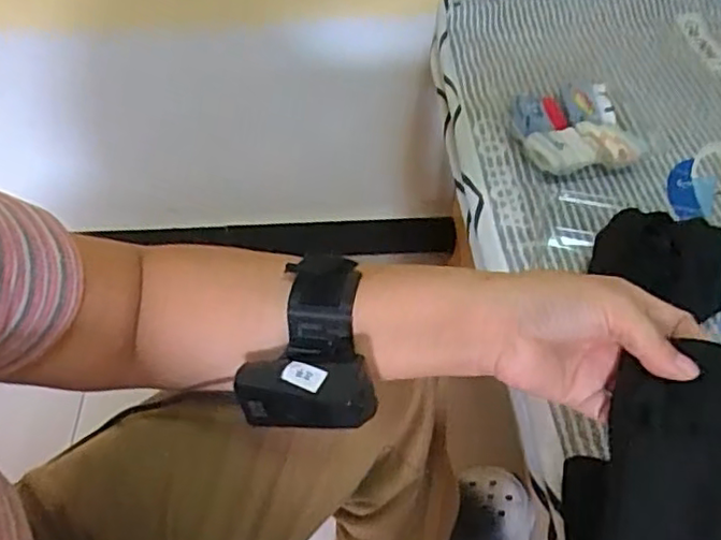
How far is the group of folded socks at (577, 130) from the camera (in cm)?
66.2
